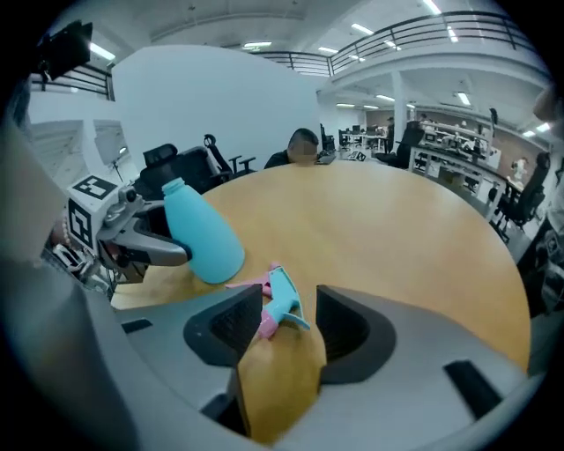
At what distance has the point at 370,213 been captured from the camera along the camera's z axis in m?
0.248

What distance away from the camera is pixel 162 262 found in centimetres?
10.7

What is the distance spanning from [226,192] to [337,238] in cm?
45.8

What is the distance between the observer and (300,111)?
7.716 ft

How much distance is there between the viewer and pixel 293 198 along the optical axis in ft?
1.166

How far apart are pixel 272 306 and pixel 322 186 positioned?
1.183 ft

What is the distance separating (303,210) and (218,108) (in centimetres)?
271.3

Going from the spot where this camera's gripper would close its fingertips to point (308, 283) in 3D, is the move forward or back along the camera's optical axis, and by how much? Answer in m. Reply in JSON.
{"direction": "forward", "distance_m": 0.048}

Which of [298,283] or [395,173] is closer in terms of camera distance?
[298,283]

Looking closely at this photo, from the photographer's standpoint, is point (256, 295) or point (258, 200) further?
point (258, 200)

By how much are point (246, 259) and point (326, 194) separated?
0.867 feet

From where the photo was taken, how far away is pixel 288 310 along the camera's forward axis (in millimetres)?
123

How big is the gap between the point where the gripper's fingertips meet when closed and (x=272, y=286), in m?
0.045

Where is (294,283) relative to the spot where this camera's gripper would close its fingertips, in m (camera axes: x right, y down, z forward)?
(0.020, 0.023, 0.051)

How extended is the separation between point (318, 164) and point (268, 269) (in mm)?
611

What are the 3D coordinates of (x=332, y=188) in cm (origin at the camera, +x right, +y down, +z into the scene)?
(14.1, -9.8, 37.1)

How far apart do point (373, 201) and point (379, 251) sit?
0.165m

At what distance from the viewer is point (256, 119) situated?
2.111m

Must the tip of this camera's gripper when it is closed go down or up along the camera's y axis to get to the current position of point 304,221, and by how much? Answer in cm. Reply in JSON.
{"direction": "up", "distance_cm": 5.5}

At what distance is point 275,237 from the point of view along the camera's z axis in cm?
23.7

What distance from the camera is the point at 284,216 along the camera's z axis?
292mm

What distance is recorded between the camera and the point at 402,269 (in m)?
0.140

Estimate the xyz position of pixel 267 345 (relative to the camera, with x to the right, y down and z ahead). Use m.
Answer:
(-0.017, 0.124, 0.105)

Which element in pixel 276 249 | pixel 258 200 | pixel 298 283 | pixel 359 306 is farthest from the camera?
pixel 258 200

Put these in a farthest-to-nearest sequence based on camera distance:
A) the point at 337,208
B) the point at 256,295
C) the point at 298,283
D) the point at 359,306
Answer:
the point at 337,208
the point at 298,283
the point at 256,295
the point at 359,306

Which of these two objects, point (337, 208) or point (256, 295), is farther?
point (337, 208)

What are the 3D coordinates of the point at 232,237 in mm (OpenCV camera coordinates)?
(-71, 20, 173)
